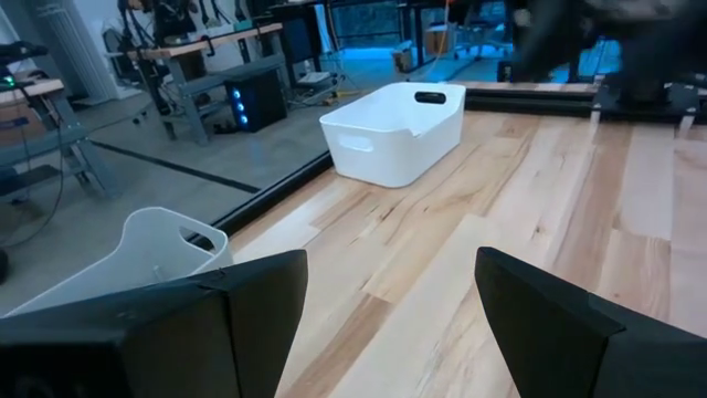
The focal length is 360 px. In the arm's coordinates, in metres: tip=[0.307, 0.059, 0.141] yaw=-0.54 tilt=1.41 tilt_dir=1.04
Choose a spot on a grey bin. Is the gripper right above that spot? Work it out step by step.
Grey bin: at (155, 249)
Going straight down, the gripper lands: below the image
Error right in the image ≈ -0.216 m
Error up in the image ≈ 0.189 m
Image right, in the arm's axes = (cos(yaw), sin(yaw)) = (cos(-0.54), sin(-0.54)) = (0.858, -0.514)
Image up, in the arm's axes = (-sin(yaw), cos(yaw)) = (0.514, 0.858)
Move = error right × image right + error up × image up = -0.216 × (0.858, -0.514) + 0.189 × (0.514, 0.858) = (-0.088, 0.273) m
Goal = tip + move = (0.307, 0.059) + (-0.088, 0.273) = (0.219, 0.332) m
Length of the move = √((-0.088)² + 0.273²) = 0.287 m
Lined up (within 0.02 m)? 0.287 ≥ 0.02, so no
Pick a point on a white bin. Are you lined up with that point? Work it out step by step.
White bin: at (393, 131)
Going straight down, the gripper lands: below the image
Error right in the image ≈ 0.026 m
Error up in the image ≈ 0.319 m
Image right, in the arm's axes = (cos(yaw), sin(yaw)) = (cos(-0.54), sin(-0.54)) = (0.858, -0.514)
Image up, in the arm's axes = (-sin(yaw), cos(yaw)) = (0.514, 0.858)
Move = error right × image right + error up × image up = 0.026 × (0.858, -0.514) + 0.319 × (0.514, 0.858) = (0.186, 0.260) m
Goal = tip + move = (0.307, 0.059) + (0.186, 0.260) = (0.493, 0.319) m
Length of the move = √(0.186² + 0.260²) = 0.320 m
Lined up (within 0.02 m)? 0.320 ≥ 0.02, so no
